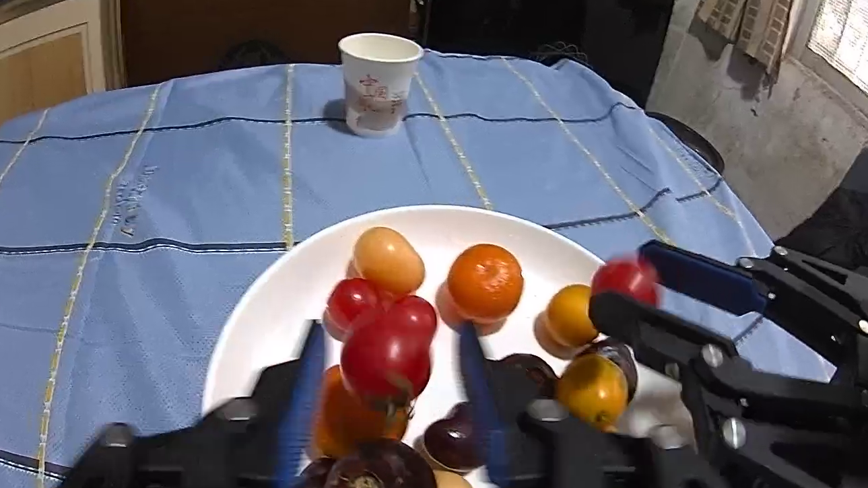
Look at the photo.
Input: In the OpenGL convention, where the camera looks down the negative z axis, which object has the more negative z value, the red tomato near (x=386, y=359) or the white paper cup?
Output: the white paper cup
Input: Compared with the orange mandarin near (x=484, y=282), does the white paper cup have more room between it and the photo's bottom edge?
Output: yes
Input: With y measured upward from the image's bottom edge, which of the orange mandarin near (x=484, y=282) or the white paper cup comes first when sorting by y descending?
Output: the white paper cup
